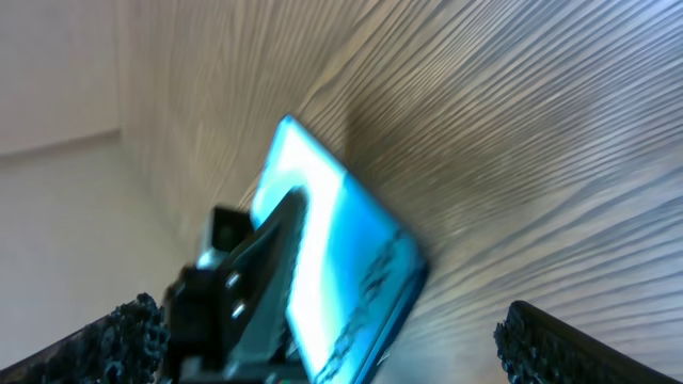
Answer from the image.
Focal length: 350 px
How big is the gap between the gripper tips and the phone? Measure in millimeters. Approximately 29 millimeters
